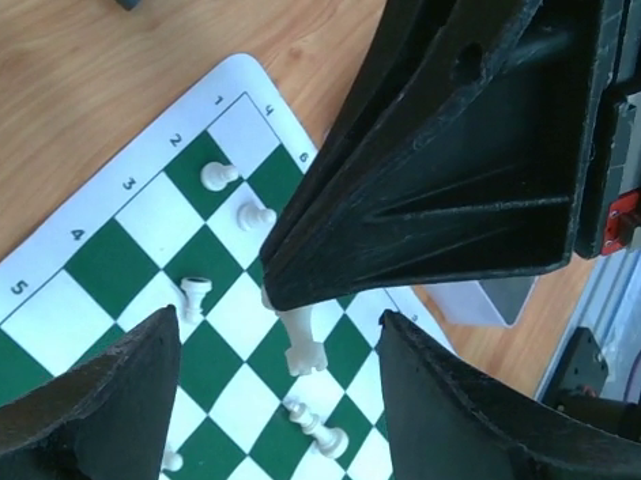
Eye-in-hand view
[request] how far is the white pawn located at (x=331, y=438) in front of gripper along the direction its pointing
In centimeters, please.
[reply] 5.7 cm
[request] Is the board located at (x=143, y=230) less than 9.2 cm from where the fingers end? Write 1 for yes and 0 for no.
[reply] 0
[request] Must the end effector translate rightward to align with the white pawn located at (x=331, y=438)? Write 1 for yes and 0 for no.
[reply] 1
